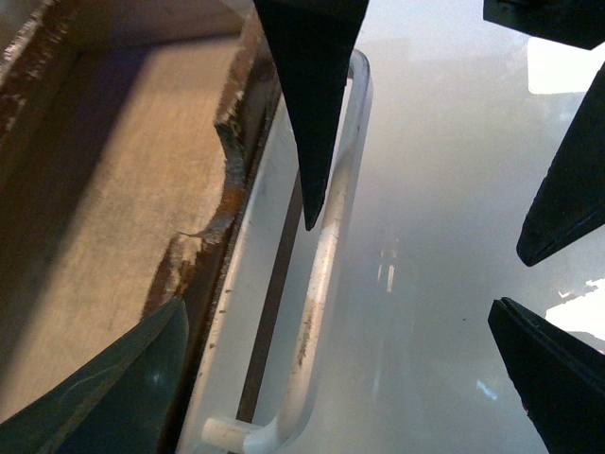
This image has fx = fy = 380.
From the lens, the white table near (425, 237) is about 29 centimeters away.
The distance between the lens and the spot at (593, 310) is 23 centimeters.
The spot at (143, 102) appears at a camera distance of 26 centimeters.
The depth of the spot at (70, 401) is 6 centimeters.
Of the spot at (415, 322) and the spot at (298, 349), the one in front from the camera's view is the spot at (298, 349).
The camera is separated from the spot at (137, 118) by 26 centimeters.
